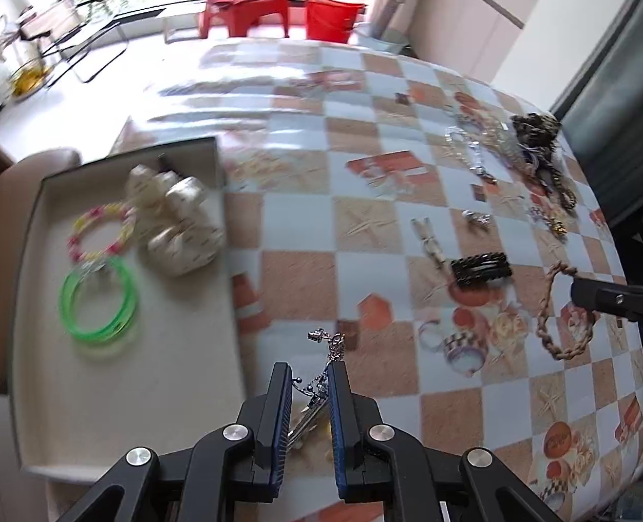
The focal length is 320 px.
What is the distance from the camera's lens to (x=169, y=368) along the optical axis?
0.213 metres

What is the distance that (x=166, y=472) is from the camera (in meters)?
0.057

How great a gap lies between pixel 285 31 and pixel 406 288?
5.848 feet

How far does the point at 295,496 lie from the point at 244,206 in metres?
0.256

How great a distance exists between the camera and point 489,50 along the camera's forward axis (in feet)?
2.883

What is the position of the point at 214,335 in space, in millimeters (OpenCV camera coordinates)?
(-83, 57, 231)

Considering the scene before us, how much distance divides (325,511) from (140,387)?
17.3 cm

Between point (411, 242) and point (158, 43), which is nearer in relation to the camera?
point (411, 242)

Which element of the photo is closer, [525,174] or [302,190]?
[302,190]

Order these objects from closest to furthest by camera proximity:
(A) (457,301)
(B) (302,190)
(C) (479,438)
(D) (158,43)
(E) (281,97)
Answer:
(C) (479,438) < (A) (457,301) < (B) (302,190) < (E) (281,97) < (D) (158,43)

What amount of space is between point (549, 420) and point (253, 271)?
1.111 ft

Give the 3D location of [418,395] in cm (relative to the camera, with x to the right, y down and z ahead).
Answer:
(8.1, 11.0, 23.6)

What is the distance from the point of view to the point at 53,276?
224 millimetres

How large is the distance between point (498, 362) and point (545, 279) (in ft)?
0.453

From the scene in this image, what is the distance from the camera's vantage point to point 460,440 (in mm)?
222

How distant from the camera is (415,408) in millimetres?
230

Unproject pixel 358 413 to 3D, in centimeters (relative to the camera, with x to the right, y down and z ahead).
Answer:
(1.1, 4.4, 8.4)

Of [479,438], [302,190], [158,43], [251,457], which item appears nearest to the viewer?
[251,457]

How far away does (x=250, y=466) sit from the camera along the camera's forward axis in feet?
0.210

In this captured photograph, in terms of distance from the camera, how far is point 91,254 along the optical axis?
24.0cm

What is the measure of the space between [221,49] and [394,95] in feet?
0.933

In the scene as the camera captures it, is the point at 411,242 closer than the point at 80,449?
No

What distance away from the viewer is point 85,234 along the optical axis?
247 millimetres
